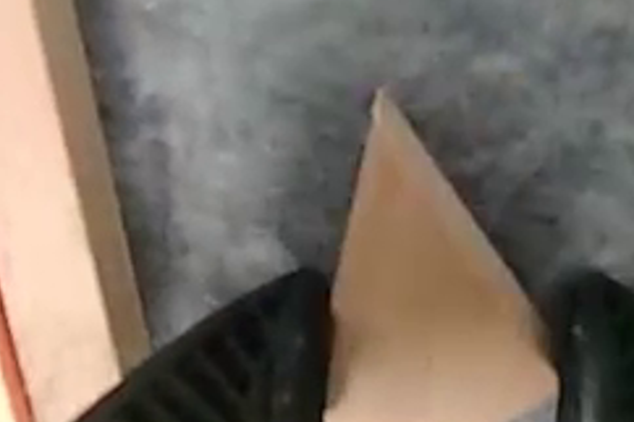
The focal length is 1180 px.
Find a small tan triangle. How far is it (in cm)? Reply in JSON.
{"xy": [438, 363], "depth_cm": 11.6}
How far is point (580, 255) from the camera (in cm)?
11.9
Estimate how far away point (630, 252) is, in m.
0.119
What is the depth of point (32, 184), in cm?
10.8
